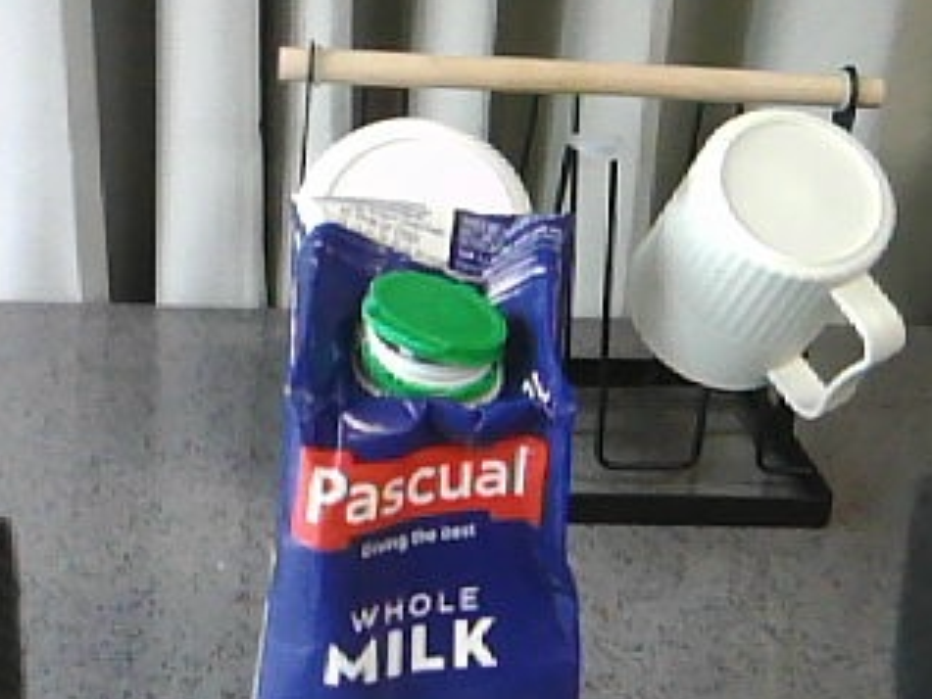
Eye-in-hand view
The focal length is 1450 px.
Q1. Not the length, the width: how wide is the cup at (762, 248) in mm? Answer in JSON.
A1. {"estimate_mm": 98}

Q2. The cup at (762, 248) is how far from the camera in mm? Answer in JSON.
A2. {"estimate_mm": 520}

